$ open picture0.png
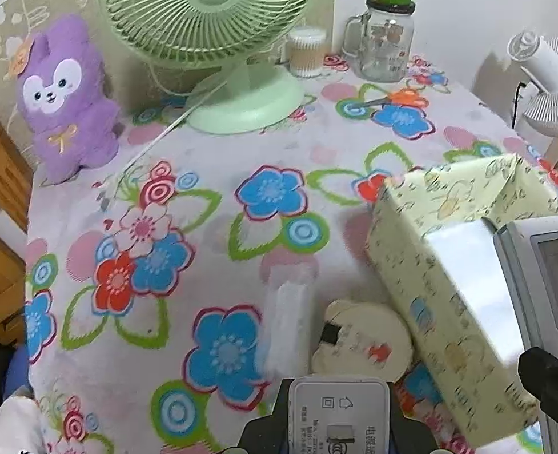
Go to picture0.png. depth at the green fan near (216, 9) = 28.1cm
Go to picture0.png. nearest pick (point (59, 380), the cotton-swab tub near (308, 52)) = Point (59, 380)
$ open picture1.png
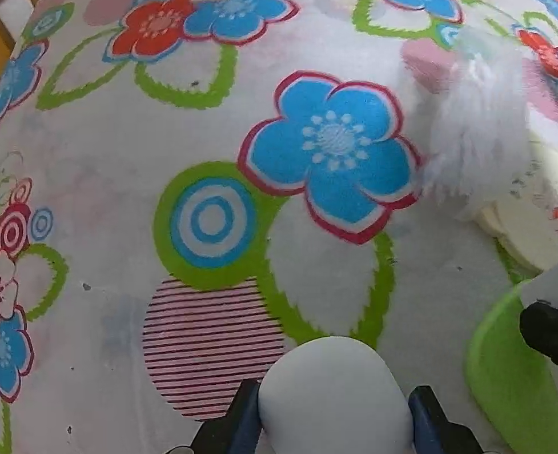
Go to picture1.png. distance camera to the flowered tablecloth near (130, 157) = 15.7cm
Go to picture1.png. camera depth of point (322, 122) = 16.5cm
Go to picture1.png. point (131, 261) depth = 14.0cm
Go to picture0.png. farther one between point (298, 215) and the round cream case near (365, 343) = Point (298, 215)
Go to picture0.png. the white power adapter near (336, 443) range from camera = 7.4cm
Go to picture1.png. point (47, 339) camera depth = 12.8cm
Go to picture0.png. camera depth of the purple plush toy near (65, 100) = 37.5cm
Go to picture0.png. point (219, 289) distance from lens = 31.8cm
